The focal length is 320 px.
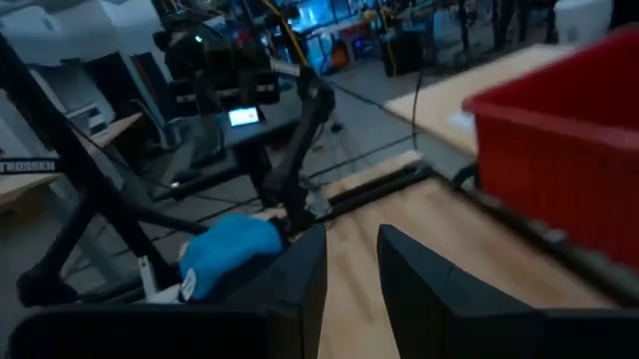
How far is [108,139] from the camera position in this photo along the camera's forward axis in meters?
2.247

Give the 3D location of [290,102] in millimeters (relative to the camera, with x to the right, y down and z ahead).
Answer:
(-132, -332, 1362)

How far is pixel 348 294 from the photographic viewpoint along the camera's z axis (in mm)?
598

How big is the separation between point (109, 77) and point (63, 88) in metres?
0.500

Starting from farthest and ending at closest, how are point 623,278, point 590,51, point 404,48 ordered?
1. point 404,48
2. point 590,51
3. point 623,278

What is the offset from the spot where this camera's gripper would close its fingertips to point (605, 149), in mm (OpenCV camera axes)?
(320, -56, 265)

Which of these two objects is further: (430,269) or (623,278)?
(623,278)

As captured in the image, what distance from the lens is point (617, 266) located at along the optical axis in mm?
461

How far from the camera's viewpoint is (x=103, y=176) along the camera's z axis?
0.658 meters

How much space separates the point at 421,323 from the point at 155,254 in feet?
2.617

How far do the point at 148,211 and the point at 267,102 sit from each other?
14.65 inches

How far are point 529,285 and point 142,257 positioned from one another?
76.4cm

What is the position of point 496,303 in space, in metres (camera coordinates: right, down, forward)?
(0.032, 0.022, 0.059)

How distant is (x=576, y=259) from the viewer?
50.0cm

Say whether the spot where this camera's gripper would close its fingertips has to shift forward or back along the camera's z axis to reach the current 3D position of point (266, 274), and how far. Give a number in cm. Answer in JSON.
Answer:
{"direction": "back", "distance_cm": 3.9}

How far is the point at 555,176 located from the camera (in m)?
0.472

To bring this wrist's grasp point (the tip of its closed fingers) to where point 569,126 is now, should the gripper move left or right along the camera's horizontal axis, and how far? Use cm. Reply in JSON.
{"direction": "right", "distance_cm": 31.1}

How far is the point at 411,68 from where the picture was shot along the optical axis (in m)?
4.812

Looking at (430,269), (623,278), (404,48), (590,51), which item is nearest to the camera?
(430,269)

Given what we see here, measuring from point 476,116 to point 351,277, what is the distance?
37.9 cm

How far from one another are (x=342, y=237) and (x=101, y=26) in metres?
4.851

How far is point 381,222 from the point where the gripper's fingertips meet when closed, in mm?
657

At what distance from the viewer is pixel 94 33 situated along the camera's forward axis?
4.034 metres

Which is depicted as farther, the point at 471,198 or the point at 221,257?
the point at 471,198

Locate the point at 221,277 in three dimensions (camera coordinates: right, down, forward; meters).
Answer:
(-0.165, 0.158, 0.532)

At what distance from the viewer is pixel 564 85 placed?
63.6 centimetres

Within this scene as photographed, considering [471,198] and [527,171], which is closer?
[527,171]
